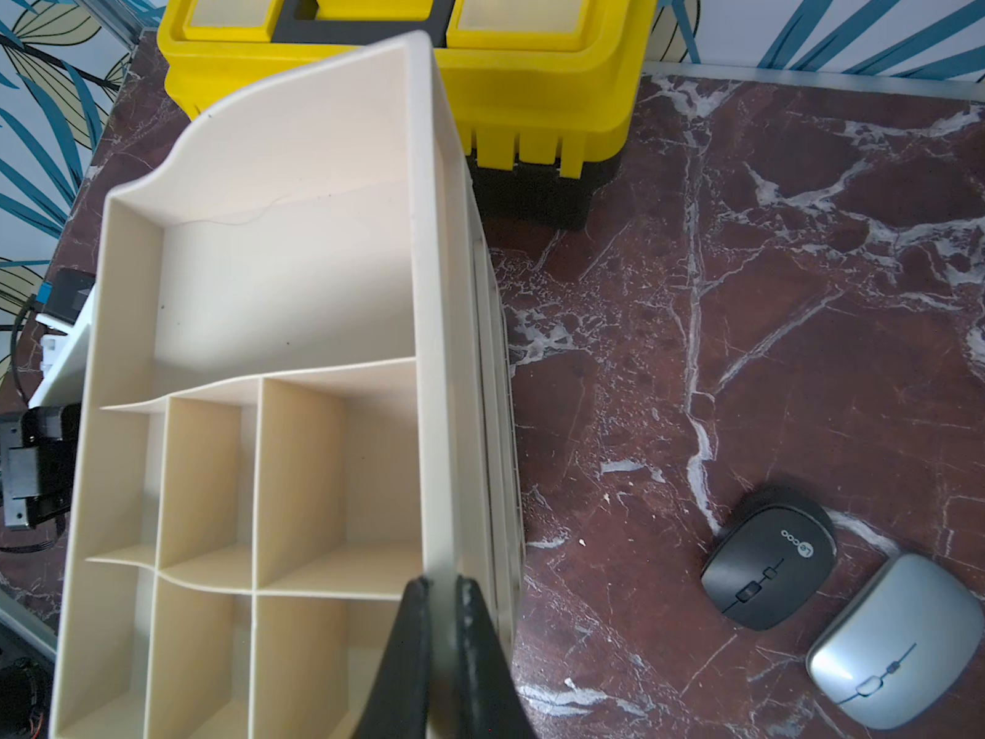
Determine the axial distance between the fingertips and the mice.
Measured along the approach axis, the fingertips are short of the mice by 5.7 inches.
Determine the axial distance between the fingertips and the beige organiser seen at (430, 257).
Measured along the approach axis, the fingertips are short of the beige organiser by 1.5 inches.
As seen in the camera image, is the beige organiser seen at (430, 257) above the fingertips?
Yes.
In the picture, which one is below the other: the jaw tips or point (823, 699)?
Point (823, 699) appears below the jaw tips in the picture.
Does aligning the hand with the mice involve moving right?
Yes
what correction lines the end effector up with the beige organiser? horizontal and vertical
Aligning the claw with the beige organiser in the gripper's own frame takes 0.1 inches left and 2.5 inches up.
